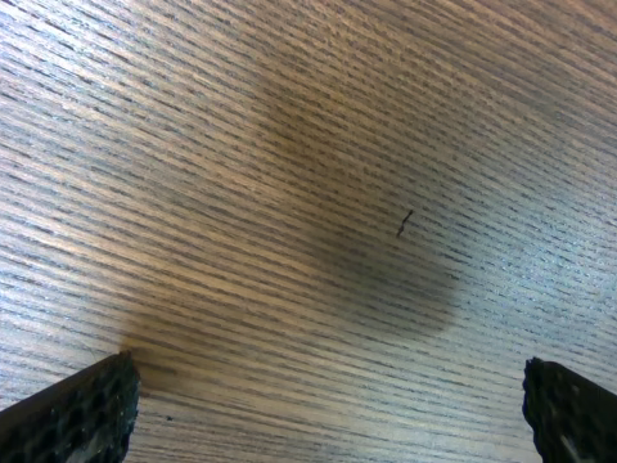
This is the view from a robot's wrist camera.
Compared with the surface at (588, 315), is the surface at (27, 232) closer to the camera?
Yes.
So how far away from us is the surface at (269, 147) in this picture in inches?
3.5 inches.
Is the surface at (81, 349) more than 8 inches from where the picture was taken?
No.
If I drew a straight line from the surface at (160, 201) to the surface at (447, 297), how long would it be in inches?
2.9 inches.
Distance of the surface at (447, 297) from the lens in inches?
4.2 inches.
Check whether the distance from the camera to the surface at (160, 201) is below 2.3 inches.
No.
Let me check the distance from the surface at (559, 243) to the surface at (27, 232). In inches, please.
4.9 inches.
